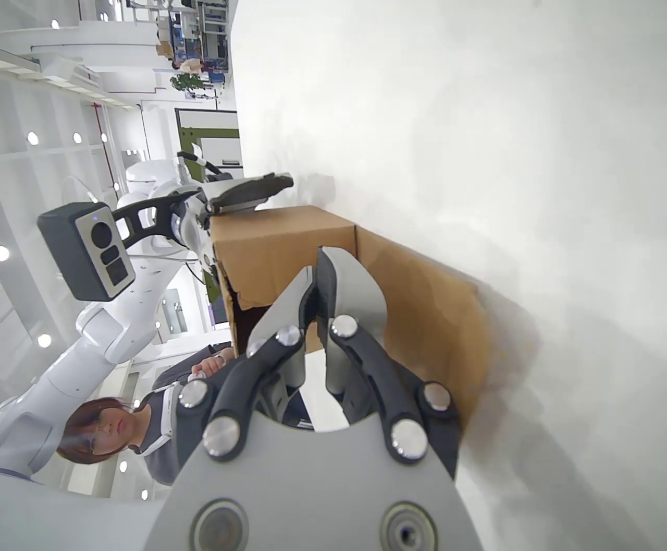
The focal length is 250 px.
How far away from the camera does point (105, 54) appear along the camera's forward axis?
3704 mm

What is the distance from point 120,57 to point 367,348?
20.415ft

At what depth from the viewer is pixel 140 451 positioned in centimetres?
71.2

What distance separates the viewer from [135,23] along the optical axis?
3660 millimetres

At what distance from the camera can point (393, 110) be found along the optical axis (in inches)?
4.15

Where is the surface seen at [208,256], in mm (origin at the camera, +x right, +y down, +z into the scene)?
(-111, -4, 228)

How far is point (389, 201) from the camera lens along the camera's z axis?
4.67 inches

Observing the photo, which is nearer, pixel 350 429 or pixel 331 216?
pixel 350 429

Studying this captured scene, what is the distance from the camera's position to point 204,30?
3714 mm

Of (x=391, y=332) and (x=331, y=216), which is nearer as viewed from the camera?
(x=391, y=332)

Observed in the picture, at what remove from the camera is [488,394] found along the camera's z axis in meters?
0.080

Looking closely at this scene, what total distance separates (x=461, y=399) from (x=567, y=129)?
0.086 m

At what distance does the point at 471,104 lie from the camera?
7.2 centimetres

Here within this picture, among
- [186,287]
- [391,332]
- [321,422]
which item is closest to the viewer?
[391,332]

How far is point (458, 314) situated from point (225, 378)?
0.259ft

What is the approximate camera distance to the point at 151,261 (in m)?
0.320

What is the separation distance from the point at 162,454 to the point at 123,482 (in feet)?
16.017

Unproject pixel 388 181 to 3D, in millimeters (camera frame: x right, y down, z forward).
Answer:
(28, -38, 116)

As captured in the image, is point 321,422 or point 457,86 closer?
point 457,86

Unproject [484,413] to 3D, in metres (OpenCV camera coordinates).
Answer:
(0.055, 0.054, 0.082)

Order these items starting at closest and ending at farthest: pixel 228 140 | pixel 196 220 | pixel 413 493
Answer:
pixel 413 493
pixel 196 220
pixel 228 140

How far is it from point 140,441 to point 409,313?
104.4 centimetres
